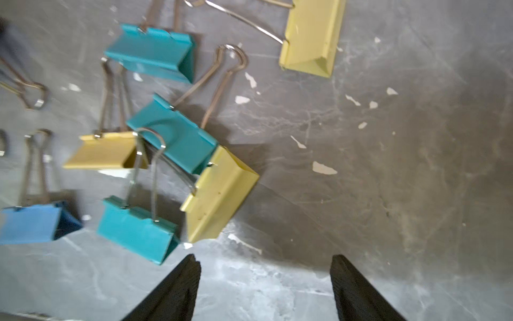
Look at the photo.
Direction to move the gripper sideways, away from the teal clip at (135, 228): right.
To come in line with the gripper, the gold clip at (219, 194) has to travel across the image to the right.
